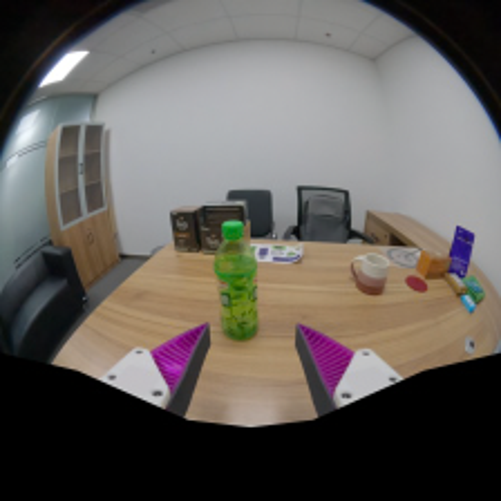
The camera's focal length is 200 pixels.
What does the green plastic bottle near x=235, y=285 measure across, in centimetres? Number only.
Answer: 5.4
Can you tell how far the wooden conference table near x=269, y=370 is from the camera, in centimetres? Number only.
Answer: 25.8
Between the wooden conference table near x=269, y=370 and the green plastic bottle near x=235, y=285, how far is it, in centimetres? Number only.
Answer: 14.5
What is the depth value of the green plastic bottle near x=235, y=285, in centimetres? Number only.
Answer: 26.9
